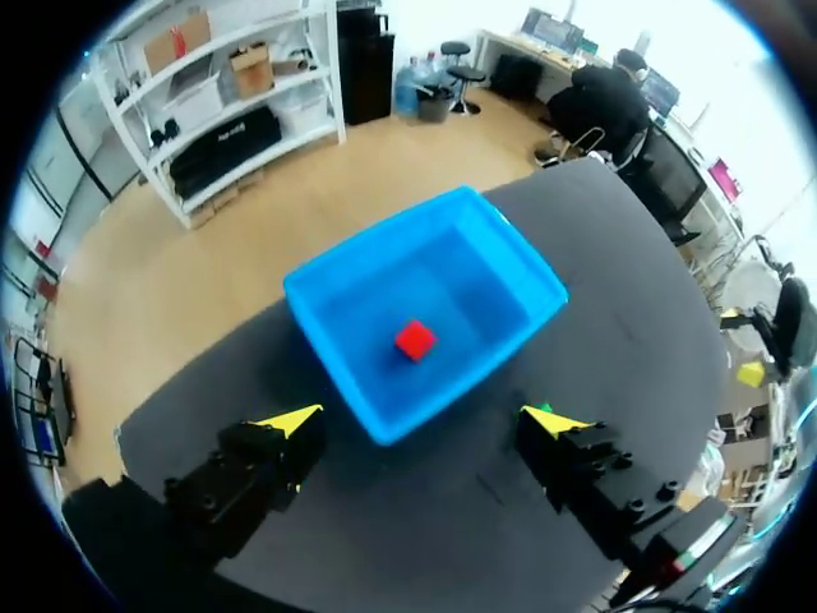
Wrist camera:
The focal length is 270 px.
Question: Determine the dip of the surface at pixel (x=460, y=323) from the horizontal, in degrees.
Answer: Approximately 0°

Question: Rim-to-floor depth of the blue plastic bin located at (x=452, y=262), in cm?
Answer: Approximately 7.1 centimetres

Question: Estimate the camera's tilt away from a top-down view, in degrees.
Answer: Approximately 22°

